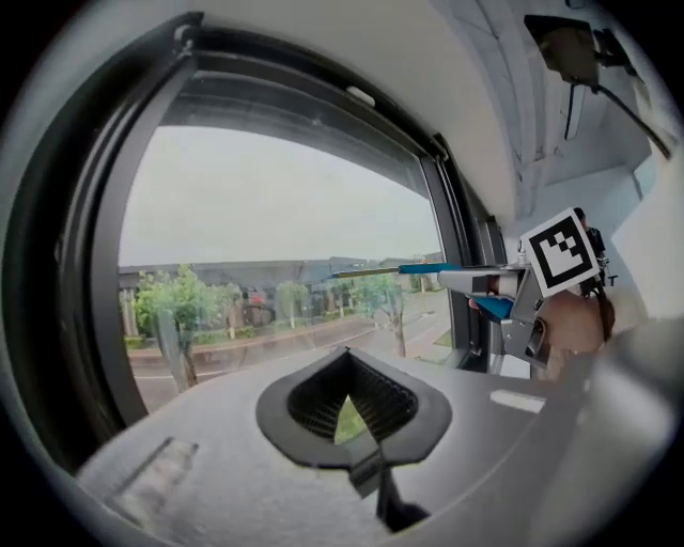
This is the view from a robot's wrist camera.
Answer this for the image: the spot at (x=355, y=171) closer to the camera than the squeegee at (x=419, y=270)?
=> No.
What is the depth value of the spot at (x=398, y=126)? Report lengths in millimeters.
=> 353 millimeters.
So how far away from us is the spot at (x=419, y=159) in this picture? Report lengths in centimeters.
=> 53.8 centimeters.
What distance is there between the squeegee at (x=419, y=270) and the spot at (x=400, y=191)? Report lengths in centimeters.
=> 31.8 centimeters.
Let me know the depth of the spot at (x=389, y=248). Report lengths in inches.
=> 15.2 inches.
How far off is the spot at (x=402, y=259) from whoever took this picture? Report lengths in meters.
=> 0.408 meters.
